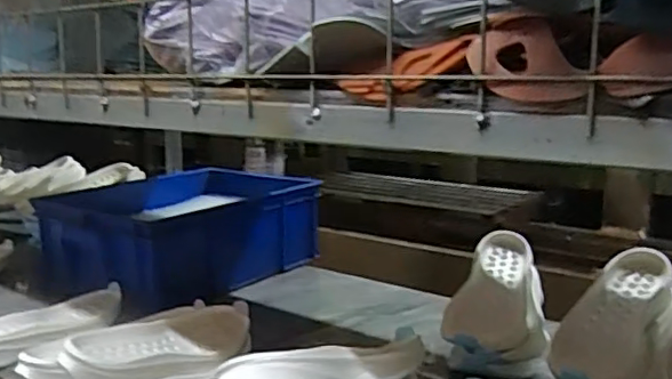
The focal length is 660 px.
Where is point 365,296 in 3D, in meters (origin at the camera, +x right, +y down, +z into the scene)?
(0.053, 0.195, 1.202)

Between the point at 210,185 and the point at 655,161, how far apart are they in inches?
49.62

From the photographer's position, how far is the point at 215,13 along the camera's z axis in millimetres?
551

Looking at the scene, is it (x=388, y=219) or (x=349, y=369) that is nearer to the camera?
(x=349, y=369)

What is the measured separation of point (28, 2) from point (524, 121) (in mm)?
605

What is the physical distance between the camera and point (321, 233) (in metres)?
2.161

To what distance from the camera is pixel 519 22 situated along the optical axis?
387 millimetres

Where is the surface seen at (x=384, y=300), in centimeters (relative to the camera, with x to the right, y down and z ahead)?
(8.7, 19.9, 117.6)

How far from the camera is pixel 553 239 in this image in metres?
2.150

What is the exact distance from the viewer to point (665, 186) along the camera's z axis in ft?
6.669

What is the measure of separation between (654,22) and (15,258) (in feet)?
4.370

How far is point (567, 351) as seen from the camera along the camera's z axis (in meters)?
0.778

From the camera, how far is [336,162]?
112.68 inches

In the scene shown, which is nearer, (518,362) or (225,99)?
(225,99)

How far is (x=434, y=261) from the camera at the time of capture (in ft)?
6.601

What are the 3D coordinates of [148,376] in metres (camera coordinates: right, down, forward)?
(-0.218, 0.217, 0.765)

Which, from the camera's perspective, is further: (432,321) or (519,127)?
(432,321)

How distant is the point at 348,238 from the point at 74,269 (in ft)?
3.543

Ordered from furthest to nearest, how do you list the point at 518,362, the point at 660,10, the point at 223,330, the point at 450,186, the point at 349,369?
the point at 450,186, the point at 223,330, the point at 518,362, the point at 349,369, the point at 660,10

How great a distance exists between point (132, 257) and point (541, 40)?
865mm

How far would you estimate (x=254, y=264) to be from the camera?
125.2cm

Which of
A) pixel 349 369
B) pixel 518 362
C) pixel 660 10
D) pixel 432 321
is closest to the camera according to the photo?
pixel 660 10

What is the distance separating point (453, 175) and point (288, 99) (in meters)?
1.923
